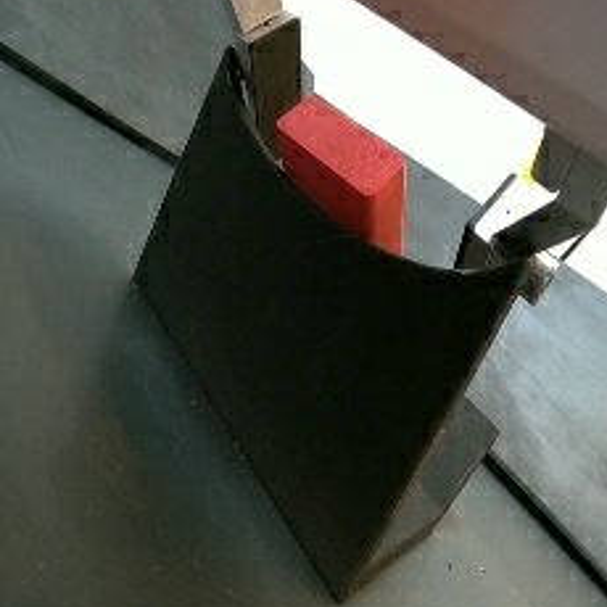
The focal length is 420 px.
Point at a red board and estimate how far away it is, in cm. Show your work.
Position in the image: (349, 170)
Edges: (278, 122), (402, 211)
Apparent span = √((402 − 278)² + (211 − 122)²) = 153 px
True span ≈ 4.4 cm
Depth = focal length × true span ÷ apparent span = 420 × 4.4 ÷ 153 = 12.1 cm
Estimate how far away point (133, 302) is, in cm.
14.6
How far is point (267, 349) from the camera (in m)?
0.12
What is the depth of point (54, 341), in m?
0.10
